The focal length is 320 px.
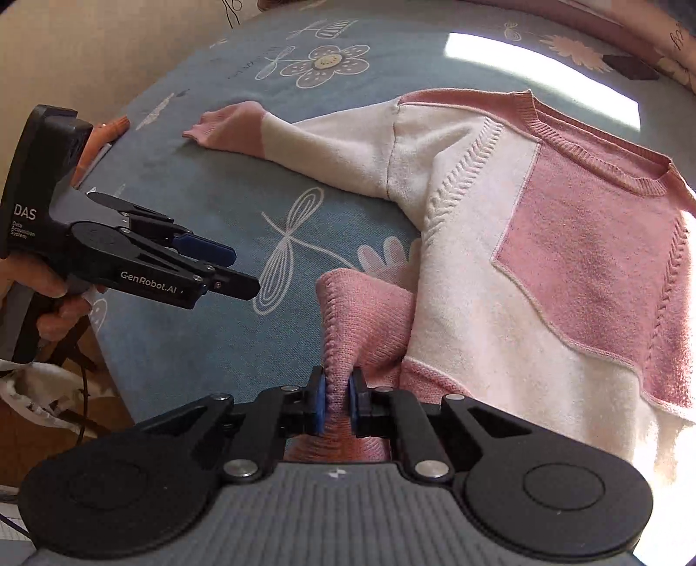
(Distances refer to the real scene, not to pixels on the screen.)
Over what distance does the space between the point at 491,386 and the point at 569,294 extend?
105 mm

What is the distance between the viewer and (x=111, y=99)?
1005 mm

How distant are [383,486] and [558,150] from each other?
0.366 m

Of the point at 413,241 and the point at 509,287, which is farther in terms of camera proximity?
the point at 413,241

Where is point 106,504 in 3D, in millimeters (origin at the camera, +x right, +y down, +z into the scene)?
(-42, 36, 38)

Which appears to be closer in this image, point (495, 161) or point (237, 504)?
point (237, 504)

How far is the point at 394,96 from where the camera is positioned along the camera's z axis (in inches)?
14.20

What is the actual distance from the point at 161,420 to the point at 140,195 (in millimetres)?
503

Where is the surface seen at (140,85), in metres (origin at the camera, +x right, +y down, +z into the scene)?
(-0.947, -1.024, 1.073)

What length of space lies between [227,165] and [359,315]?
334mm

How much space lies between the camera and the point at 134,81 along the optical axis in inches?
40.74

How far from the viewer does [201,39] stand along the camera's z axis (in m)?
1.126

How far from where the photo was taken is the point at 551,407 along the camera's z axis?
0.609 feet

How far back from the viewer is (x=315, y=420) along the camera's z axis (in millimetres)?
96

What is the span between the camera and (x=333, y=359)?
14.2 cm

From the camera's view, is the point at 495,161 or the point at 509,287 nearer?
the point at 509,287

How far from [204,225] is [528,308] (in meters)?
0.345

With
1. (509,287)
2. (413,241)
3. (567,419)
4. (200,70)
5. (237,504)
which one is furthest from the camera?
(200,70)

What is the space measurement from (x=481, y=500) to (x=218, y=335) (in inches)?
10.92

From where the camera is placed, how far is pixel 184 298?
176mm

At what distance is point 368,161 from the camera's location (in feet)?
1.000

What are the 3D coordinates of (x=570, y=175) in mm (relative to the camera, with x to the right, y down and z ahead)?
(236, -127, 250)

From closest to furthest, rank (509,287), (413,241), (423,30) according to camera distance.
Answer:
(509,287) < (413,241) < (423,30)
